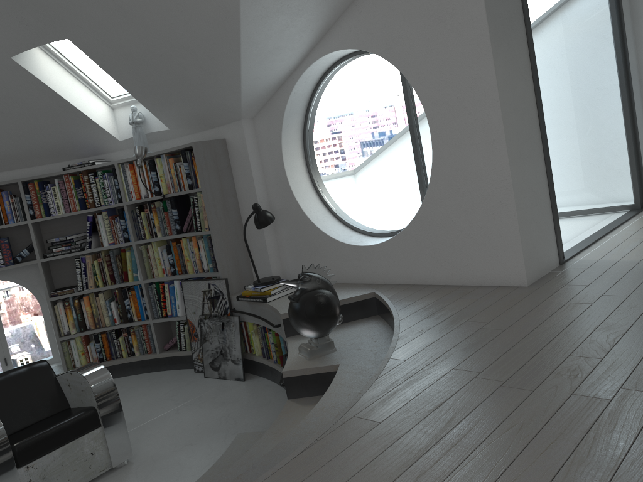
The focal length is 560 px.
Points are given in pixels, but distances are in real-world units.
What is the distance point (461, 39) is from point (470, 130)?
55 cm

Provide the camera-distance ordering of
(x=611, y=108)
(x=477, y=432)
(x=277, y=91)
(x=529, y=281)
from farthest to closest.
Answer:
(x=611, y=108)
(x=277, y=91)
(x=529, y=281)
(x=477, y=432)

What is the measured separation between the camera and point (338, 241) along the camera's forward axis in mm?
4457

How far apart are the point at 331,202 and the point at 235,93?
17.3 meters

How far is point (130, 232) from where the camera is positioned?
5234 millimetres

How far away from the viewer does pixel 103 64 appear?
4353 millimetres

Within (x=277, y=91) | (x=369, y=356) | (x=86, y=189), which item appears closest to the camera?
(x=369, y=356)

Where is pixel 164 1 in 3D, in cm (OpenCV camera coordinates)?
(-97, -138, 345)

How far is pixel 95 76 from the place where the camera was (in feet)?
57.9

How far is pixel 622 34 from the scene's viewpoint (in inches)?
202

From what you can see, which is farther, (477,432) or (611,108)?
(611,108)

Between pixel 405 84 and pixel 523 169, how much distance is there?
59.3ft

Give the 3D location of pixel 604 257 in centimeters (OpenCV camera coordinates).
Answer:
(192, 23, 377)

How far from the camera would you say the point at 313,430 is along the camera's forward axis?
2.45 metres

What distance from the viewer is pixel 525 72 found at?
11.8 ft

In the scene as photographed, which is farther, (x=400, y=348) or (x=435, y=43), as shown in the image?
(x=435, y=43)

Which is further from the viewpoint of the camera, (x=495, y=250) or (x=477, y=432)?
(x=495, y=250)

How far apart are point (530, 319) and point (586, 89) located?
2534cm

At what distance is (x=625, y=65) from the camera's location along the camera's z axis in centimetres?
518

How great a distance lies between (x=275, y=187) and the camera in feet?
15.9

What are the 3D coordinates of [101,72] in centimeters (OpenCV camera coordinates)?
(-699, -483, 1769)

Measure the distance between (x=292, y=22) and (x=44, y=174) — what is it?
2.93 metres

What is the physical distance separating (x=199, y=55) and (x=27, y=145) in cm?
231
